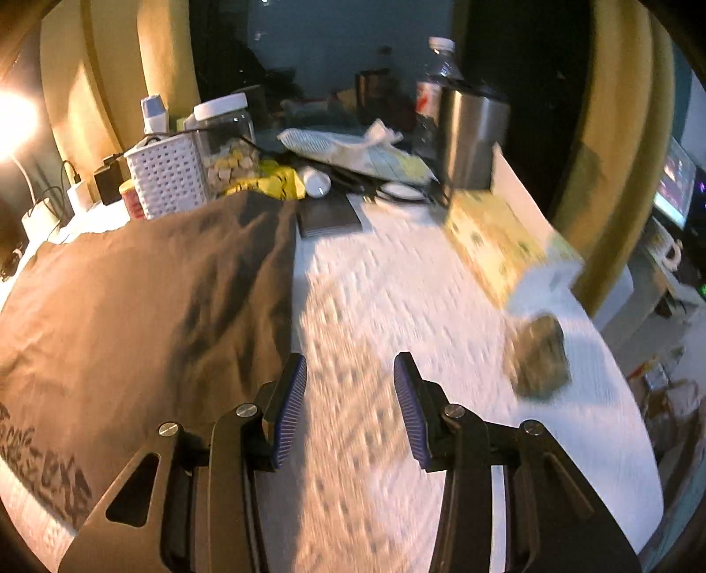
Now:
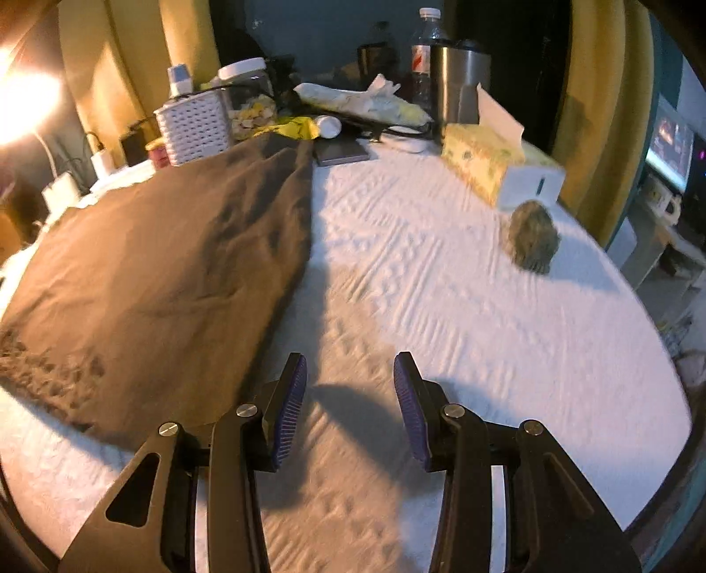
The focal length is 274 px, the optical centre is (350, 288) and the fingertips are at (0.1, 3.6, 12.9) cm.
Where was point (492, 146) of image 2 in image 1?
[507, 235]
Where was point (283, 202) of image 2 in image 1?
[258, 303]
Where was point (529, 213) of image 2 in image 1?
[542, 338]
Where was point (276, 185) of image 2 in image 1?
[251, 273]
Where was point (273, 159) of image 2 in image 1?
[250, 230]
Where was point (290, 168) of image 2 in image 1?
[268, 245]
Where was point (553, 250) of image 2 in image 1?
[560, 384]
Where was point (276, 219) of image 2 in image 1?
[249, 330]
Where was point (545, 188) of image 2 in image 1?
[560, 283]
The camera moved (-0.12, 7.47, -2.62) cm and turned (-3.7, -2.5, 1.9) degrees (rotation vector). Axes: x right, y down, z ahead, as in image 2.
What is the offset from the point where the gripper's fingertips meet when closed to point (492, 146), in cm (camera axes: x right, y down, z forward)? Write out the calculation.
Same point in image 1: (507, 235)
Lens distortion: too large to triangulate
Depth by eye ≈ 20.7 cm
Right of the camera ≈ 13.4 cm
Down from the camera ≈ -13.4 cm
Offset = (right, down, depth) - fingertips = (13.4, -13.4, 20.7) - (0.1, 3.6, 12.9) = (13.3, -17.0, 7.8) cm
Would the fingertips close on that exact spot? no
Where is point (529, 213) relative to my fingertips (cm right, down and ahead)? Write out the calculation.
Same point in image 1: (542, 338)
Lens distortion: too large to triangulate
Depth by eye ≈ 16.7 cm
Right of the camera ≈ 13.5 cm
Down from the camera ≈ -5.6 cm
Offset = (right, down, depth) - fingertips = (13.5, -5.6, 16.7) - (0.1, 3.6, 12.9) = (13.4, -9.2, 3.8) cm
Would the fingertips close on that exact spot? no
